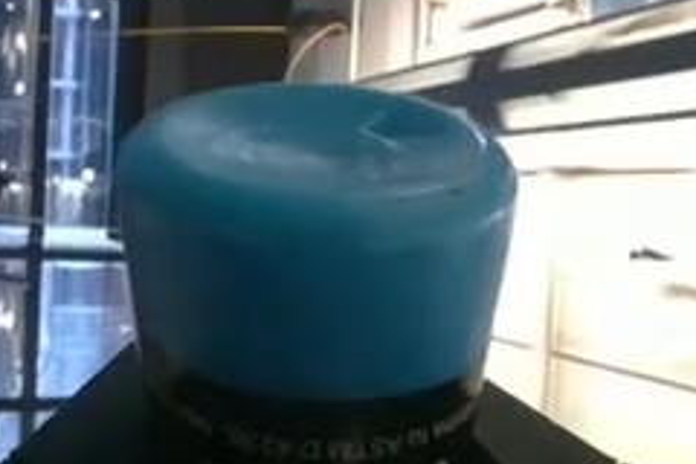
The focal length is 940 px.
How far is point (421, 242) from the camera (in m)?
0.070
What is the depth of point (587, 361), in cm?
291.1
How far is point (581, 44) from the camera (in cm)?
180.3
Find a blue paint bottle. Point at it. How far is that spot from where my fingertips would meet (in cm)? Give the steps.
Where the fingertips would meet: pixel (304, 373), depth ~ 11.0 cm
Blue paint bottle: pixel (317, 195), depth ~ 7.2 cm
Forward = object depth - fingertip depth = 7.2 - 11.0 = -3.8 cm
Right of the fingertips ~ -0.2 cm
Down from the fingertips ~ -2.0 cm
Distance = sqrt(forward**2 + right**2 + down**2) = sqrt((-3.8)**2 + (-0.2)**2 + (-2.0)**2) = 4.3 cm
